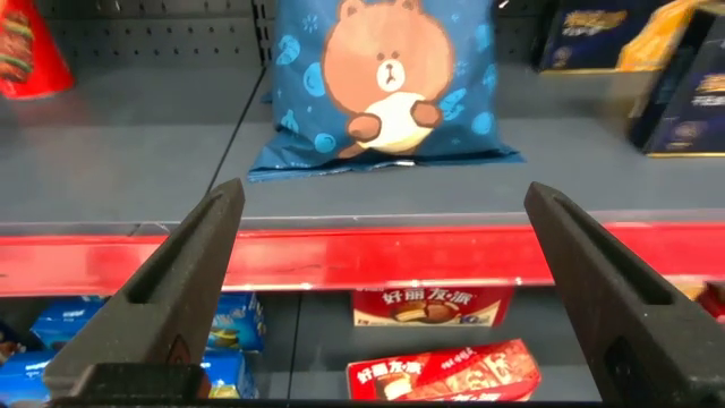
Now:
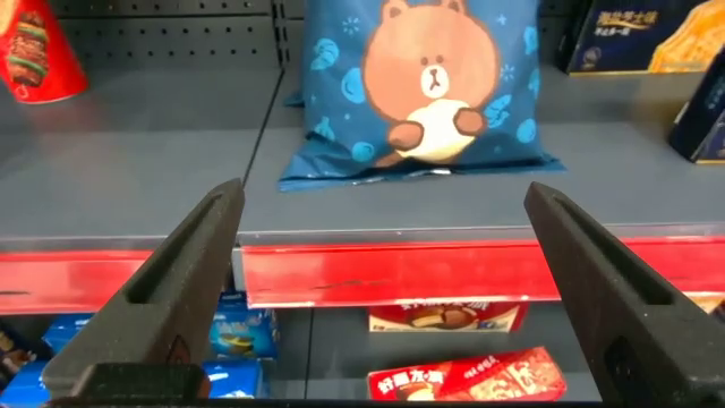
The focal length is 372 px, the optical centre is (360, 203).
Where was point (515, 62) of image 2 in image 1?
[469, 58]
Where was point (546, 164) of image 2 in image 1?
[506, 157]
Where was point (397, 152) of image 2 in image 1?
[357, 143]
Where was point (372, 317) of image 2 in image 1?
[355, 311]
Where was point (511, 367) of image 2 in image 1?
[487, 358]
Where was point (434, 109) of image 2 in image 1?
[391, 102]
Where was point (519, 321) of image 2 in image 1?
[501, 315]
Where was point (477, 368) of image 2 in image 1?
[454, 360]
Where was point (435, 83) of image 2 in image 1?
[391, 77]
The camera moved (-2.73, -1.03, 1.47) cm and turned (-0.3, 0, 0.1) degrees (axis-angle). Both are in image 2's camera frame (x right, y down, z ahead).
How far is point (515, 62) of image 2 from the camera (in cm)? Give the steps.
Same point in image 1: (469, 58)
Lens distortion: small
With the camera's turn undone = (469, 58) rotated by (0.3, 0, -0.1) degrees = (469, 56)
Disparity in x = 469 - 515 = -46 px
Pixels from centre = 469 - 360 = 109 px
Depth = (focal length · move right - pixels from centre · move ahead) / disparity = (372 · (-2.73) - 109 · 1.47) / (-46) = (-1015.56 - 160.23) / (-46) = -1175.79 / (-46) = 25.6 cm
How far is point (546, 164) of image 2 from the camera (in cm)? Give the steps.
Same point in image 1: (506, 157)
Lens distortion: small
With the camera's turn undone = (506, 157) rotated by (0.3, 0, -0.1) degrees = (506, 155)
Disparity in x = 506 - 546 = -40 px
Pixels from centre = 506 - 360 = 146 px
Depth = (focal length · move right - pixels from centre · move ahead) / disparity = (372 · (-2.73) - 146 · 1.47) / (-40) = (-1015.56 - 214.62) / (-40) = -1230.18 / (-40) = 30.8 cm
